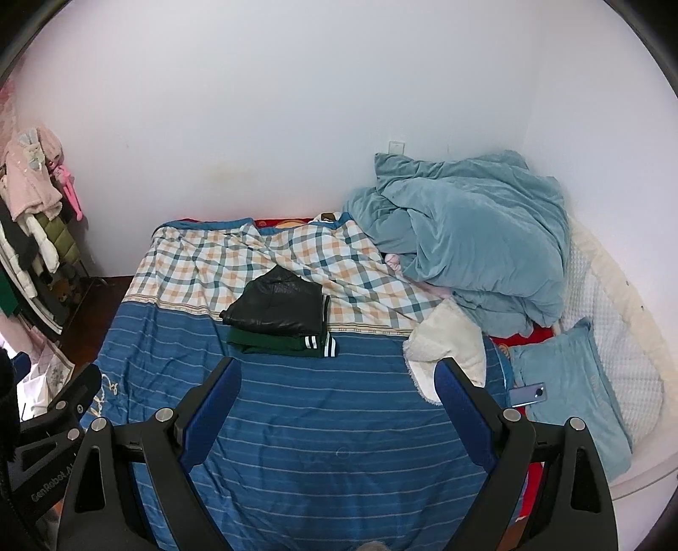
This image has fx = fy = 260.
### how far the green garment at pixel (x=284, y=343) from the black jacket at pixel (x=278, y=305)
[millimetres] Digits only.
118

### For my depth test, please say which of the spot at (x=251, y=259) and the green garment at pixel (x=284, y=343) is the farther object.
spot at (x=251, y=259)

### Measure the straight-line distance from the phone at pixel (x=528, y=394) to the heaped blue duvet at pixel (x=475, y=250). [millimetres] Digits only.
535

